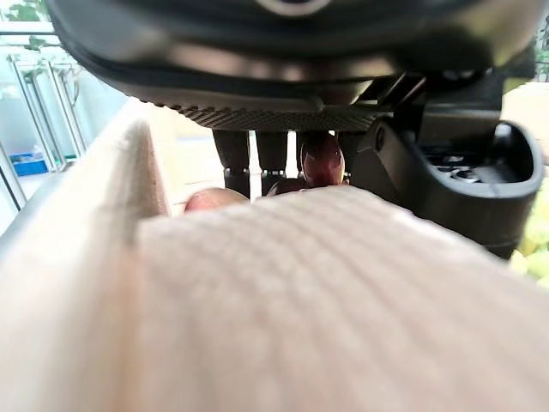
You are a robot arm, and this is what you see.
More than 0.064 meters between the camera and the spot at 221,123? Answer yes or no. Yes
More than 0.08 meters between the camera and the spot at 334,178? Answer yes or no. Yes
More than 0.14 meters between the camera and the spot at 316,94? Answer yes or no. No
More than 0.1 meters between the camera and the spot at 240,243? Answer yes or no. No
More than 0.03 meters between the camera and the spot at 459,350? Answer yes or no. Yes
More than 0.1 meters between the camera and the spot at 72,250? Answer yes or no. No
